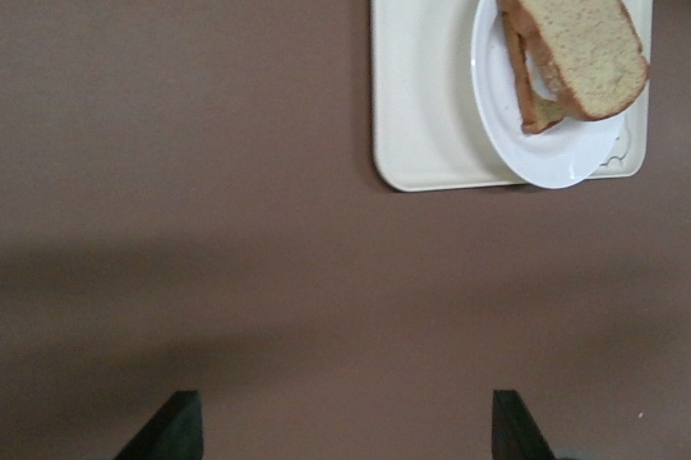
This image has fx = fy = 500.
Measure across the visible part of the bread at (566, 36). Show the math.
Physical span ≈ 12.3 cm
Endpoints: (508, 49), (632, 23)
Span in pixels = √((632 - 508)² + (49 - 23)²) = 127 px
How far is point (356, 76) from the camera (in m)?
0.384
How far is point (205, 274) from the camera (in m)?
0.336
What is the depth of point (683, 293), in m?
0.698
